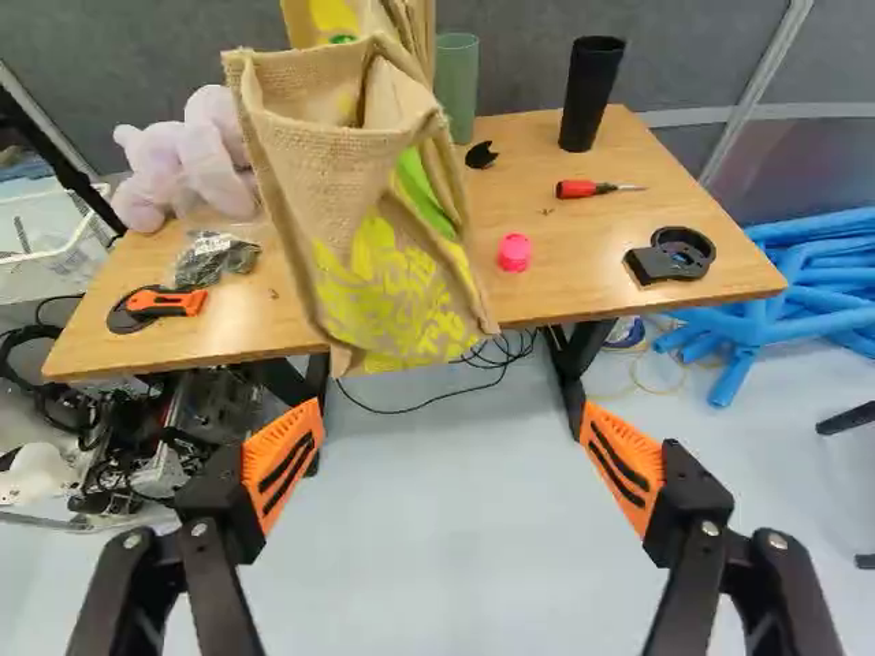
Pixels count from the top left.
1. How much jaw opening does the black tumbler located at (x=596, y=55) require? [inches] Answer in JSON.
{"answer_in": 3.1}
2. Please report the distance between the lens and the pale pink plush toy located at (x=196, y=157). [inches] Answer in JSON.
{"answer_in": 19.5}
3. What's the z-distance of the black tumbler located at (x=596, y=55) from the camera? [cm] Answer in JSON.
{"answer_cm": 53.6}
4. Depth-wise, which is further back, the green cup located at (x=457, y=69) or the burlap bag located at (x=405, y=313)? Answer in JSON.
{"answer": "green cup"}
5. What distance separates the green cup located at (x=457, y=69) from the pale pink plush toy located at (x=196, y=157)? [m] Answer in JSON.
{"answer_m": 0.467}
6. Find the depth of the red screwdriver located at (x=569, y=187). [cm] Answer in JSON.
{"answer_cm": 56.8}
